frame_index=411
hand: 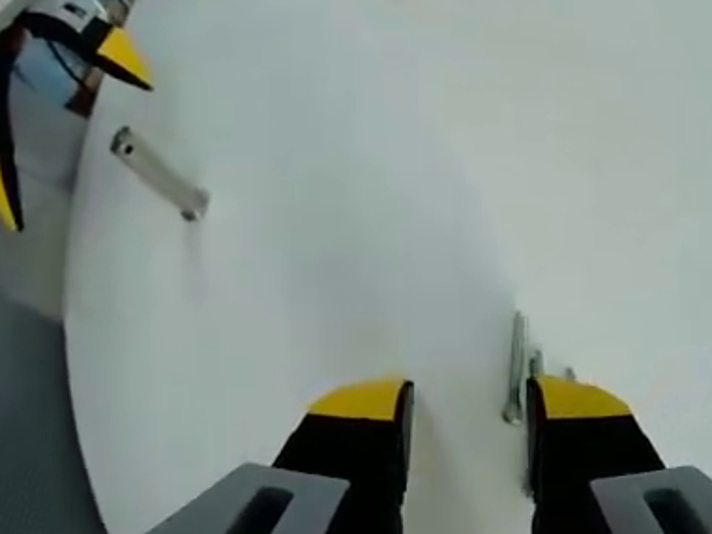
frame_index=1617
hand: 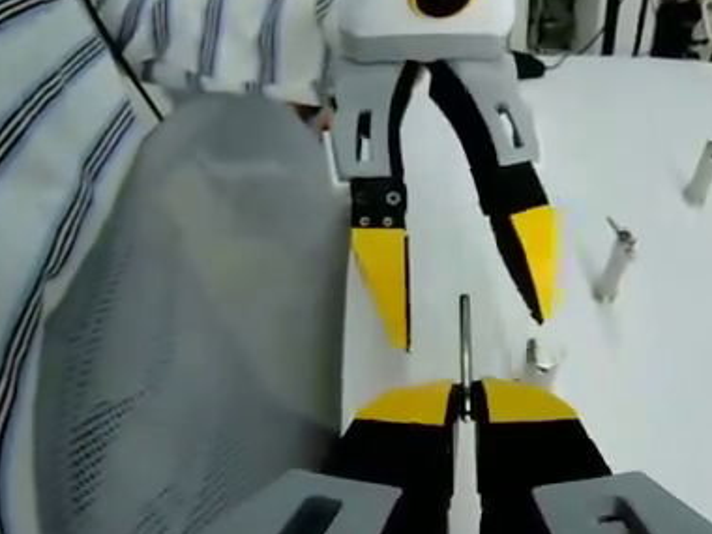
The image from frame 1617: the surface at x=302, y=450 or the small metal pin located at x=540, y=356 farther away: the surface at x=302, y=450
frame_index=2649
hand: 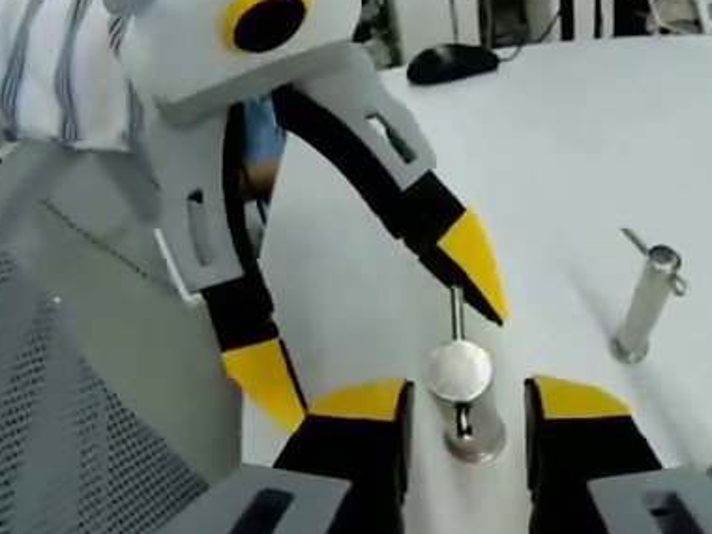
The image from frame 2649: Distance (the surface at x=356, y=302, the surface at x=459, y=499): 12 cm
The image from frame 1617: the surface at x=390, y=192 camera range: 15 cm
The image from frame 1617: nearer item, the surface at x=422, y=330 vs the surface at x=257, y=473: the surface at x=257, y=473
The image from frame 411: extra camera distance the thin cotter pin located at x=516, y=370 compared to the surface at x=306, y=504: 6 cm
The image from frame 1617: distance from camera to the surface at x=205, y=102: 27 cm
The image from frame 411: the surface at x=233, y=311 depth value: 17 cm
